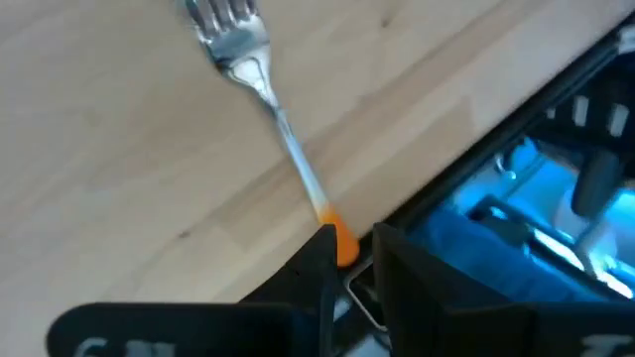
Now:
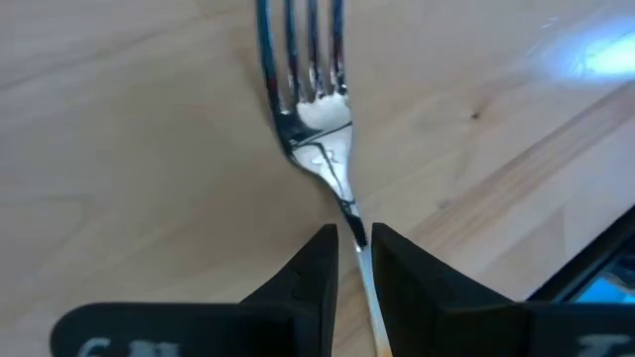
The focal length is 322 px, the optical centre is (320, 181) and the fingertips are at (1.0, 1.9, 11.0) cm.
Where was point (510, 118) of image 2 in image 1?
[417, 23]
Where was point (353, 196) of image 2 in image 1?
[279, 103]
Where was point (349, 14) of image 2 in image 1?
out of view
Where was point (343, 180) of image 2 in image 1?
[269, 90]
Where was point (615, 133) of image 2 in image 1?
[517, 29]
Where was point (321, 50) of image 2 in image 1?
out of view
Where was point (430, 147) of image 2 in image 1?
[345, 54]
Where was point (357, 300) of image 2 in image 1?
[294, 180]
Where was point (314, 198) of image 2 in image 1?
[246, 105]
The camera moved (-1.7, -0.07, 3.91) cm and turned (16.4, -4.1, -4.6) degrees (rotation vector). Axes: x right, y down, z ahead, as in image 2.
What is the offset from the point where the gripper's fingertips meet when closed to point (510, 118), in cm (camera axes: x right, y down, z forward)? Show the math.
In image 1: (417, 23)
Lens distortion: small
With the camera's turn undone = (417, 23) rotated by (-16.4, 4.1, 4.6) degrees = (441, 132)
Parallax in x = 441 − 510 = -69 px
Pixels from centre = 441 − 320 = 121 px
Depth = (focal length × move right − pixels from centre × move ahead) ÷ parallax = (322 × (-1.7) − 121 × 3.91) ÷ (-69) = (-547.4 − 473.11) ÷ (-69) = -1020.51 ÷ (-69) = 14.8 cm
Right of the camera = (x − centre x) × depth ÷ focal length = (510 − 320) × 14.8 ÷ 322 = 8.7 cm
Down from the camera = (y − centre y) × depth ÷ focal length = (118 − 181) × 14.8 ÷ 322 = -2.9 cm
From the fingertips = (right, down, depth) − fingertips = (8.7, -2.9, 14.8) − (1.0, 1.9, 11.0) = (7.7, -4.8, 3.8) cm
Is that point where the fingertips would close? no
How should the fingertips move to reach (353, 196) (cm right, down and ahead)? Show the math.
In image 1: (279, 103)
Lens distortion: small
With the camera's turn undone = (279, 103) rotated by (-16.4, 4.1, 4.6) degrees = (306, 195)
Parallax in x = 306 − 353 = -47 px
Pixels from centre = 306 − 320 = -14 px
Depth = (focal length × move right − pixels from centre × move ahead) ÷ parallax = (322 × (-1.7) − (-14) × 3.91) ÷ (-47) = (-547.4 − (-54.74)) ÷ (-47) = -492.66 ÷ (-47) = 10.5 cm
Right of the camera = (x − centre x) × depth ÷ focal length = (353 − 320) × 10.5 ÷ 322 = 1.1 cm
Down from the camera = (y − centre y) × depth ÷ focal length = (196 − 181) × 10.5 ÷ 322 = 0.5 cm
From the fingertips = (right, down, depth) − fingertips = (1.1, 0.5, 10.5) − (1.0, 1.9, 11.0) = (0.1, -1.4, -0.5) cm
Is that point where the fingertips would close? maybe
